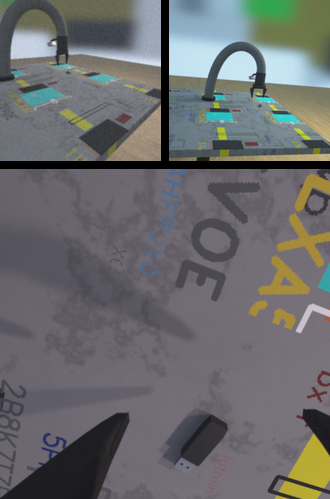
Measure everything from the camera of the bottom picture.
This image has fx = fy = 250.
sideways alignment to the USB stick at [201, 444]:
0.6 centimeters to the left
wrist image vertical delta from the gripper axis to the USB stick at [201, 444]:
4.6 centimeters down
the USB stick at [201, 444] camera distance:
17.6 centimeters
